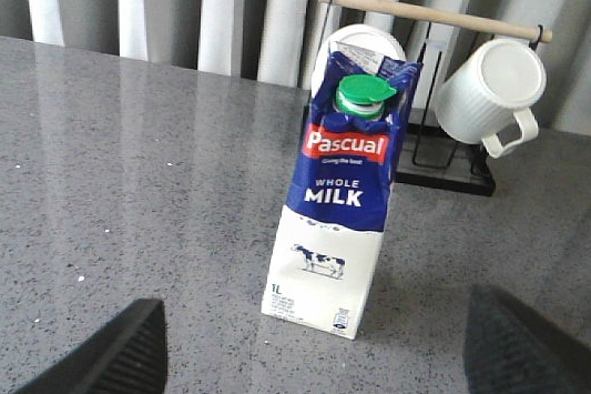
[INFO] the cup at <489, 96> - width: 4.6 inches.
[INFO] the cup at <489, 96> distance from viewpoint: 20.7 inches.
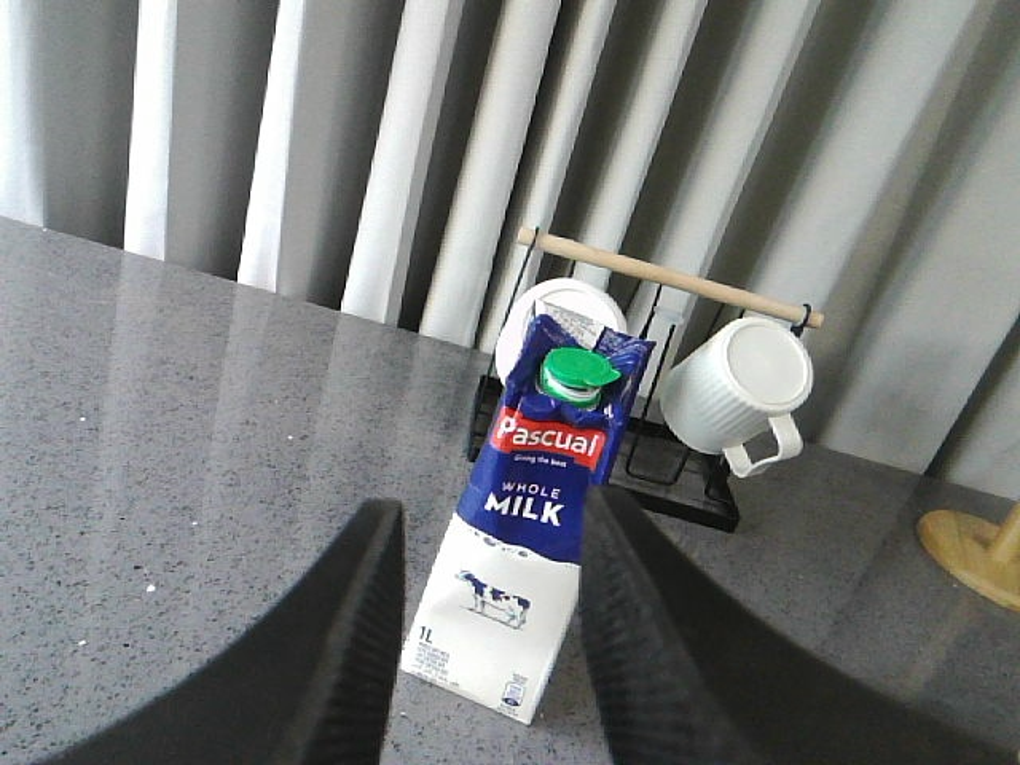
[INFO] the cup at <738, 389> distance from viewpoint: 21.9 inches.
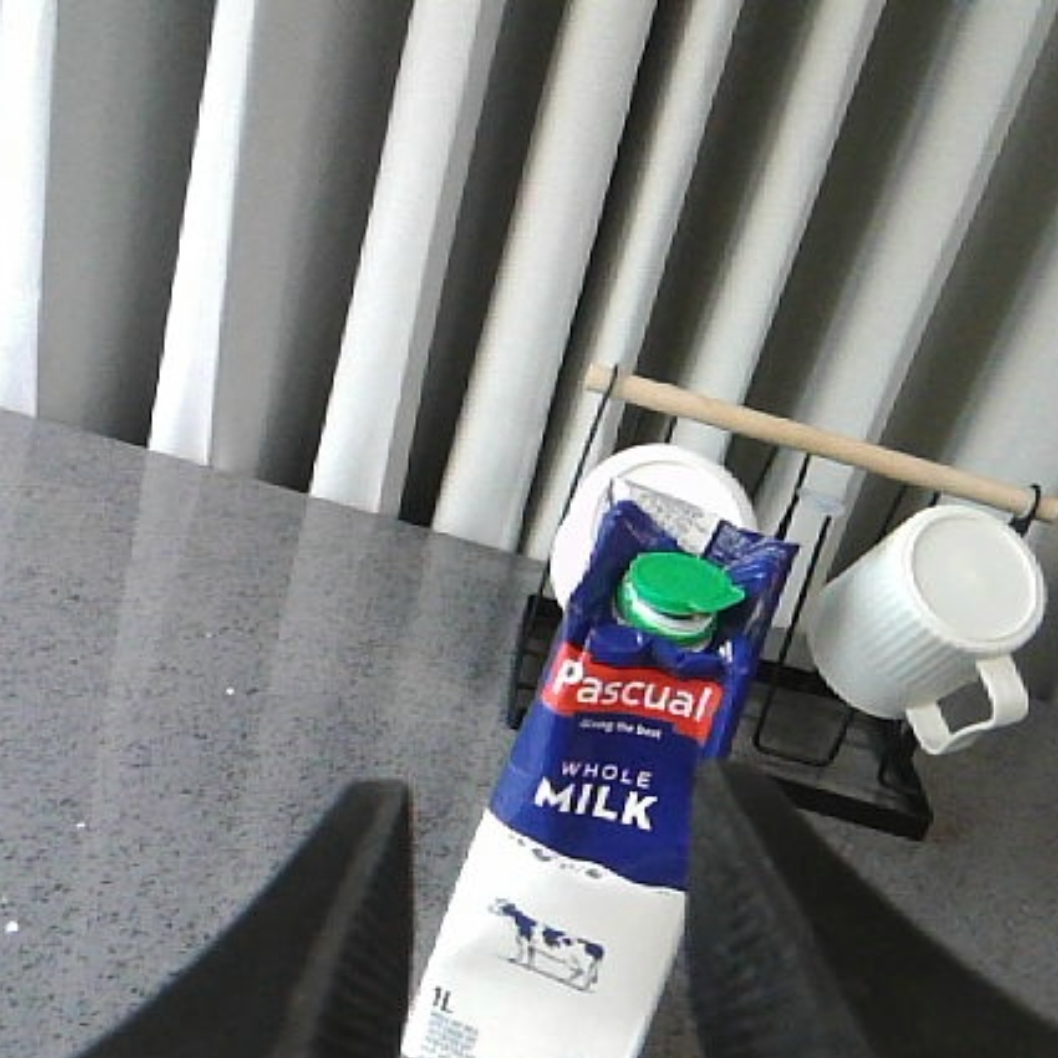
[INFO] the cup at <929, 616> distance from viewpoint: 22.0 inches.
